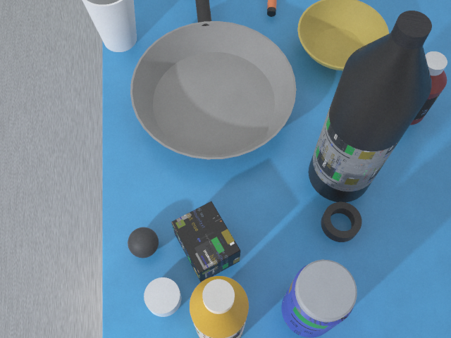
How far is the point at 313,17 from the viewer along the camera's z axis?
2.634 ft

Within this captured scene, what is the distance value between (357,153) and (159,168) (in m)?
0.288

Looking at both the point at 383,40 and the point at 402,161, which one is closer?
the point at 383,40

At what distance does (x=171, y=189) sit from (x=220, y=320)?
0.844 feet

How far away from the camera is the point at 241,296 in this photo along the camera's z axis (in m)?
0.503

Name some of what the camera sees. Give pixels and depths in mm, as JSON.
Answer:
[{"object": "jar", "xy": [318, 298], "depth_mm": 509}, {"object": "ball", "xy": [143, 242], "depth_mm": 628}]

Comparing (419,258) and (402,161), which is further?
(402,161)

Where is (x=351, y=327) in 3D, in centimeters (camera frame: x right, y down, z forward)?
(15.7, 19.8, 62.2)

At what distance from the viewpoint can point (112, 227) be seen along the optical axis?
677 mm

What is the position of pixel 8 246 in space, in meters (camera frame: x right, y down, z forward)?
(-0.633, 0.227, 1.452)

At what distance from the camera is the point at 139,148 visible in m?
0.728

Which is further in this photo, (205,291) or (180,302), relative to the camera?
(180,302)

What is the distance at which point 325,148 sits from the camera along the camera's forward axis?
0.608 m

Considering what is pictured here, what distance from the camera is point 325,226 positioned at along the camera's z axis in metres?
0.660

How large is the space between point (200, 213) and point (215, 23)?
31.6 cm

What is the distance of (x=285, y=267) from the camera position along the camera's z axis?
654mm

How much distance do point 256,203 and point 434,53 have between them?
310mm

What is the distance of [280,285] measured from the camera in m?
0.644
